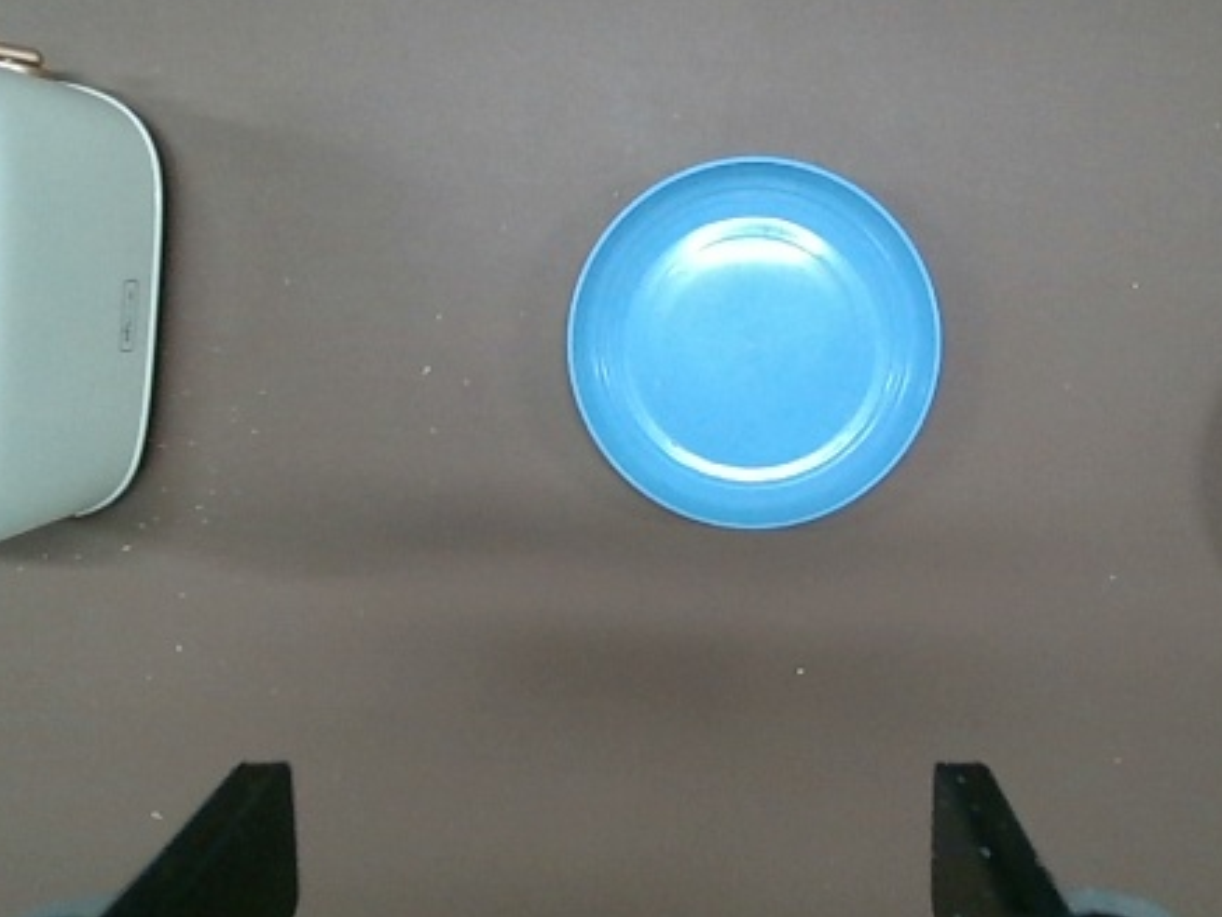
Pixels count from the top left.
From the camera's point of view, which is nearer: the blue plate or the toaster?
=> the toaster
With the gripper opened to 16 cm, will the blue plate fit between the fingers? (yes/no)
=> no
how far apart the toaster at (32, 322) and the blue plate at (753, 339)
=> 34.6 cm
